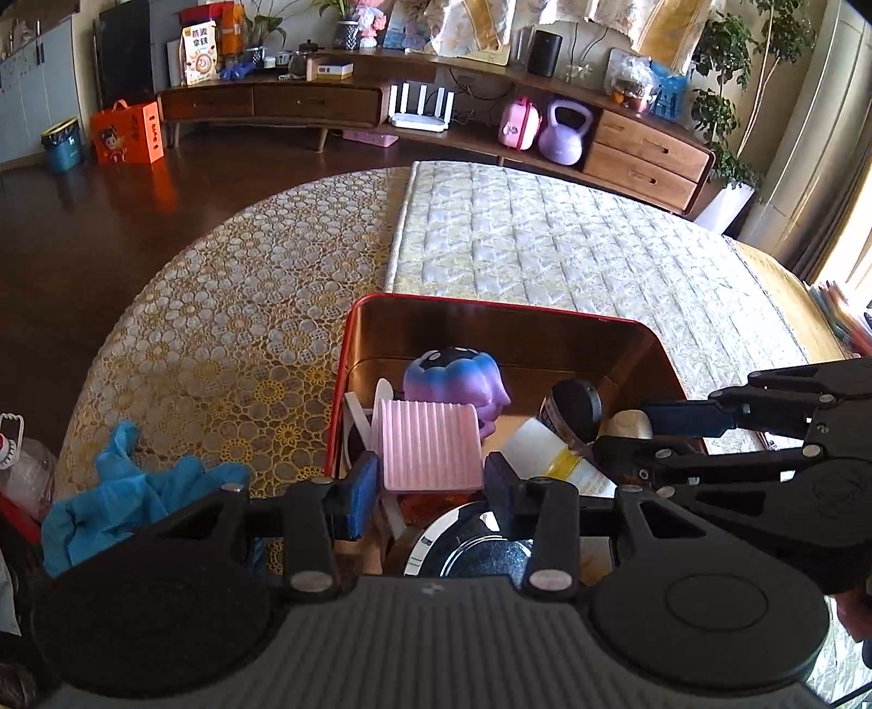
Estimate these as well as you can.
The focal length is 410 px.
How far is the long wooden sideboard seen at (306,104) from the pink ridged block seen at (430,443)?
Roughly 1.738 m

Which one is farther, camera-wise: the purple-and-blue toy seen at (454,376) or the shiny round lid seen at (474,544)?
The purple-and-blue toy

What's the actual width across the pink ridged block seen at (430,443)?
Roughly 0.042 m

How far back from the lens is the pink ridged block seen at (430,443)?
Roughly 0.160 m

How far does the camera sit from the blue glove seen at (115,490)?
Roughly 0.141 m

